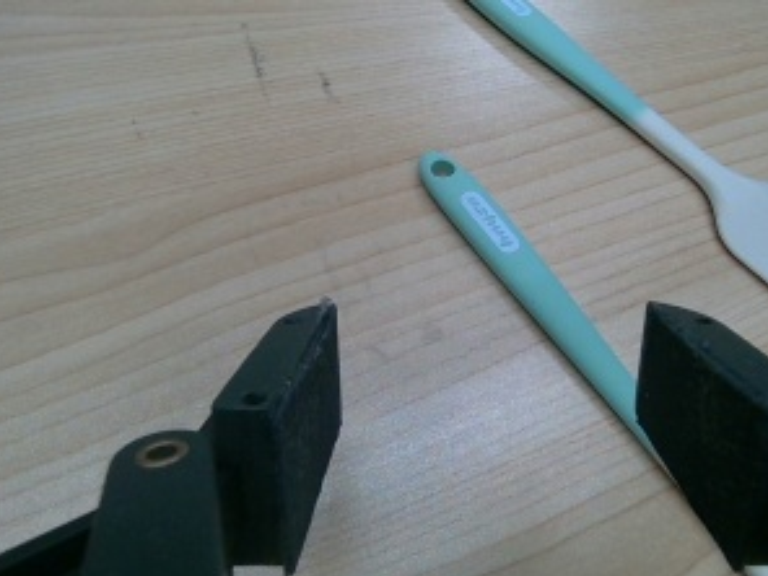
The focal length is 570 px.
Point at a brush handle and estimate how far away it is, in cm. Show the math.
Location: (473, 214)
Edge pixels: (532, 315), (564, 289)
Span in pixels = √((564 − 532)² + (315 − 289)²) = 41 px
Real span ≈ 1.2 cm
Distance from the camera = focal length × real span ÷ span in pixels = 570 × 1.2 ÷ 41 = 16.7 cm
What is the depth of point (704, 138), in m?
0.206
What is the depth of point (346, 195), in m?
0.176
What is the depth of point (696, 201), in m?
0.191
